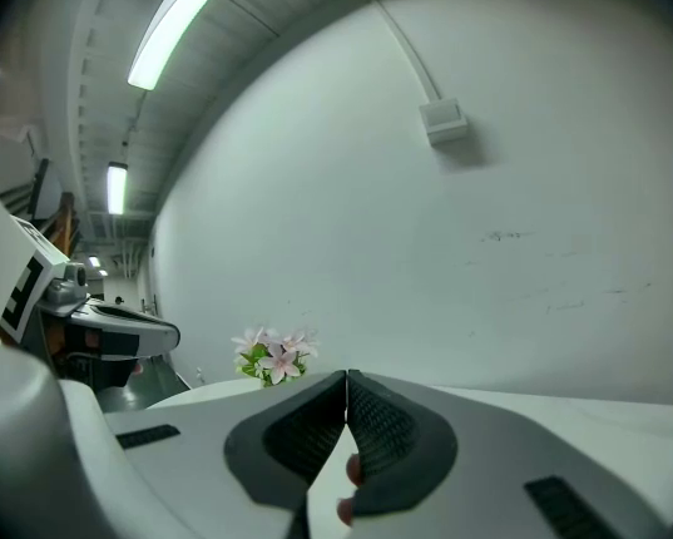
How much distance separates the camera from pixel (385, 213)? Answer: about 41.5 cm
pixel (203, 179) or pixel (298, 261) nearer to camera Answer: pixel (298, 261)
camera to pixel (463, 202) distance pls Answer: about 32.3 cm
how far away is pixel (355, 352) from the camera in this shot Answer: about 46.3 cm
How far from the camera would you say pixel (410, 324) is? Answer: about 38.6 cm
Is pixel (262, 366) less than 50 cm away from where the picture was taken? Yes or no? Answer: yes
